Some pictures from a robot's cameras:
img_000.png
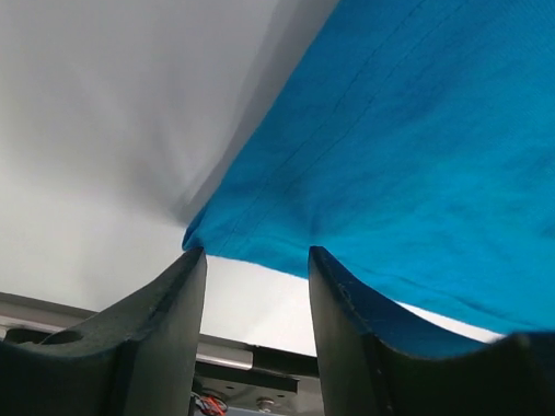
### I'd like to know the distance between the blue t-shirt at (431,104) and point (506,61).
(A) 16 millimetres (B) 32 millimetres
A

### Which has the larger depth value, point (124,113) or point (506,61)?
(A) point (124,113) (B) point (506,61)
A

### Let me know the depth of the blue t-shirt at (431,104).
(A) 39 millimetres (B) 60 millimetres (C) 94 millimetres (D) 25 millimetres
C

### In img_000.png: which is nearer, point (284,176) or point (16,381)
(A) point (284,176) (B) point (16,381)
B

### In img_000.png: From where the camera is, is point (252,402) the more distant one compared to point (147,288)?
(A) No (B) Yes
B

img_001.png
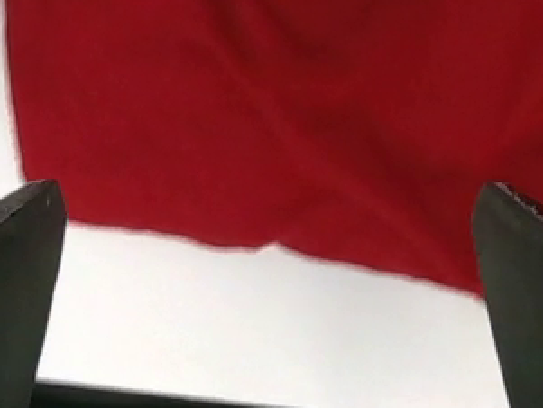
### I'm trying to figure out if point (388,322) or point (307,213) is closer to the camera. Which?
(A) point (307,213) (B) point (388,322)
A

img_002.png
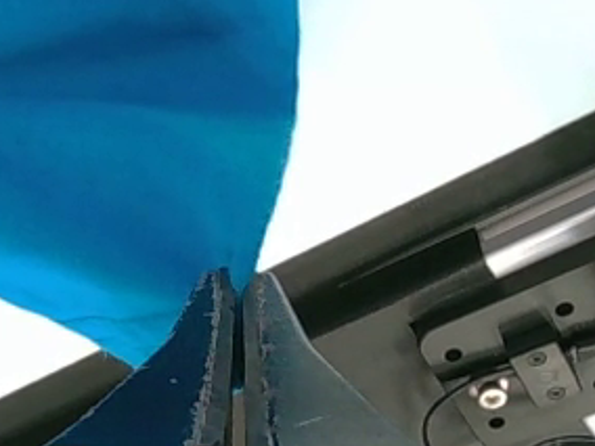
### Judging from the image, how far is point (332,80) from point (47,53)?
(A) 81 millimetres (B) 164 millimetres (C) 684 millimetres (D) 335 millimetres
A

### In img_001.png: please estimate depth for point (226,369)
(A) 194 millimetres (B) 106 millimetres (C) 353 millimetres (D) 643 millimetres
C

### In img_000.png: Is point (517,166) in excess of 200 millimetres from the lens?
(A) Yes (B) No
B

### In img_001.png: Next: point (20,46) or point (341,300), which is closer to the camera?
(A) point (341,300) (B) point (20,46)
B

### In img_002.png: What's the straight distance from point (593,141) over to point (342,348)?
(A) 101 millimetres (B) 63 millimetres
A

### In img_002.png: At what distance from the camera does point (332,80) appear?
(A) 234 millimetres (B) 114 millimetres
A

